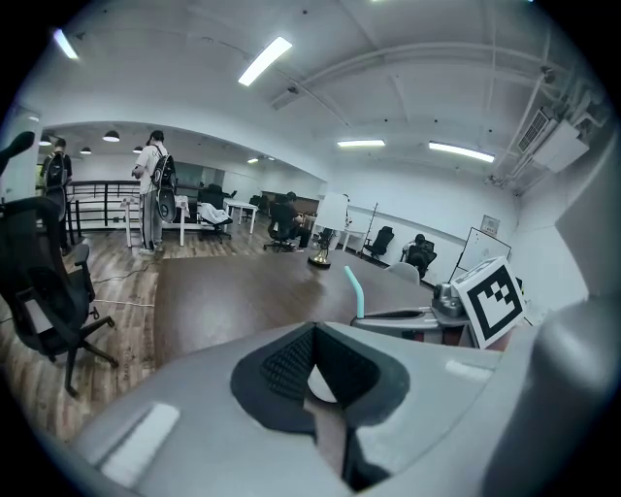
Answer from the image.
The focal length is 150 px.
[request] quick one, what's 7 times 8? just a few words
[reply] It's 56
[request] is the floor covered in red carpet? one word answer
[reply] No
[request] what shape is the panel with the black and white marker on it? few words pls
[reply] Roughly square
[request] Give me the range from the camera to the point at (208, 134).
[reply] 7.3 feet
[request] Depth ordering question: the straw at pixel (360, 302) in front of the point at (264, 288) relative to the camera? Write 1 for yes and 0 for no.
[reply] 1
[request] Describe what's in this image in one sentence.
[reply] A fisheye view over a grey gripper shows a brown table in an open office with black chairs, a whiteboard and a few people in the background.
